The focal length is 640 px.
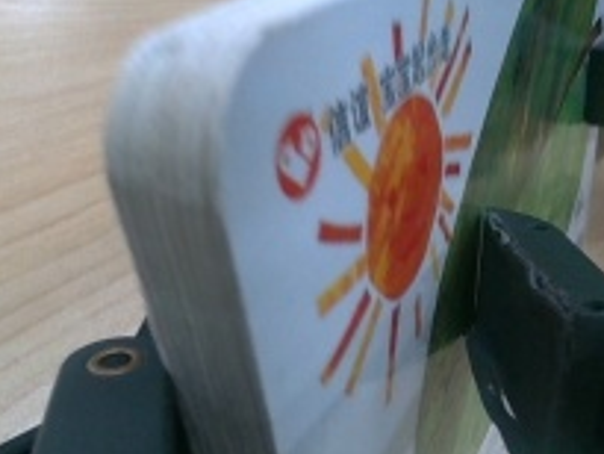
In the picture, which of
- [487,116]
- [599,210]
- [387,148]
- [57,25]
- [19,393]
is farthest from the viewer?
[599,210]

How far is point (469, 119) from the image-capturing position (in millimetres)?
90

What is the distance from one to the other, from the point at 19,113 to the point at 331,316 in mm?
180

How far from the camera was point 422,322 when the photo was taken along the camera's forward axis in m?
0.087

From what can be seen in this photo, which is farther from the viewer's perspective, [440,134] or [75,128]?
[75,128]

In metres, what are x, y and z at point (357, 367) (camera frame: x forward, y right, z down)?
(0.074, 0.007, 0.016)

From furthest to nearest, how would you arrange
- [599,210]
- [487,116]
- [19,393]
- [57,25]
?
[599,210] > [57,25] > [19,393] > [487,116]

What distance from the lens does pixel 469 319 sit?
4.11 inches

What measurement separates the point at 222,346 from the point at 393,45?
0.118ft

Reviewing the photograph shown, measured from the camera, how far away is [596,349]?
70mm

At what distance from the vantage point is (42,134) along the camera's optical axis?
209 mm

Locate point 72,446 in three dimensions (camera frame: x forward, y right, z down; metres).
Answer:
(0.060, -0.022, 0.021)

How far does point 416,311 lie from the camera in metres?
0.085

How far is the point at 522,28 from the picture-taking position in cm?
10.4

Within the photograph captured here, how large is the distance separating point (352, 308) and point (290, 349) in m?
0.012

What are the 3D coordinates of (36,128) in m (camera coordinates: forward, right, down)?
(0.211, -0.084, -0.031)

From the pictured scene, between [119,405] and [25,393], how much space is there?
91 mm

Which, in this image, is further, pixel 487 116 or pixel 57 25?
pixel 57 25

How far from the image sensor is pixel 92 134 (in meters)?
0.217

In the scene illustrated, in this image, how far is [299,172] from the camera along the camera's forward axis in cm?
5.7

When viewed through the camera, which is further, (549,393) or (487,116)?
(487,116)

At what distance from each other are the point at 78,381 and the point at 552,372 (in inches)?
2.17

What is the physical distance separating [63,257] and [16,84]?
81mm
